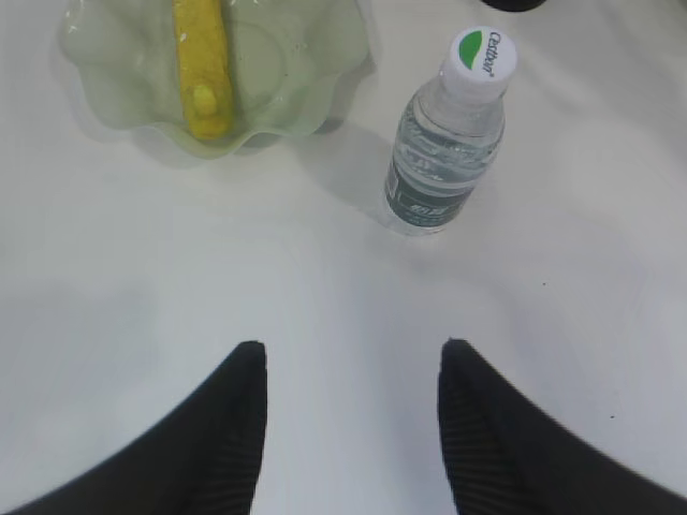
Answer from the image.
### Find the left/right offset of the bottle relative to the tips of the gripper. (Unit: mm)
right by 49

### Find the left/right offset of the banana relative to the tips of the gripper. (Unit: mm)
left by 111

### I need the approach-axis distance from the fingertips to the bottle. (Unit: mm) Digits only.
182

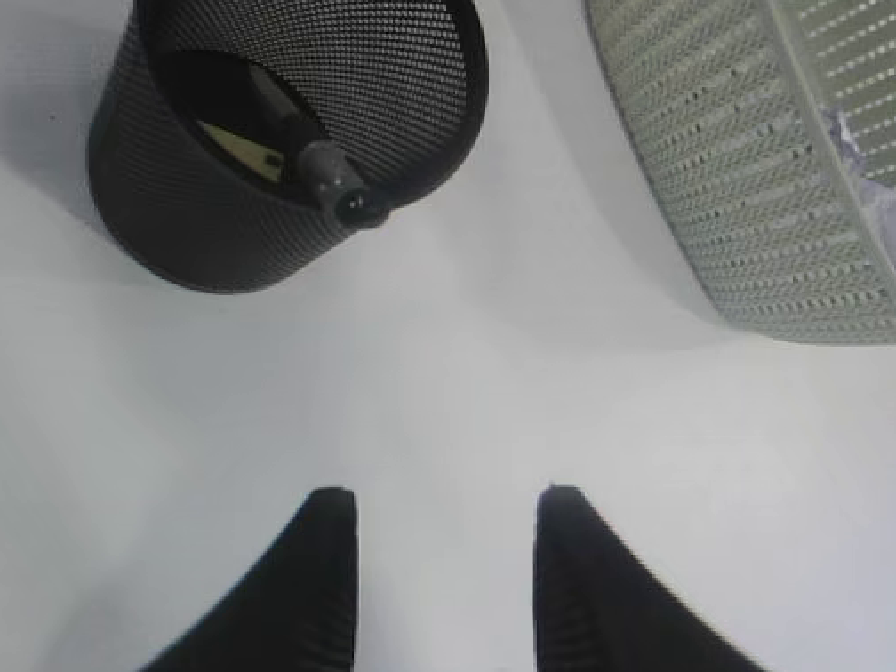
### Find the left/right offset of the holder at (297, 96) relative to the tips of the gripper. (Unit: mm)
left by 45

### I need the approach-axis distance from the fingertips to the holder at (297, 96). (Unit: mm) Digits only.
174

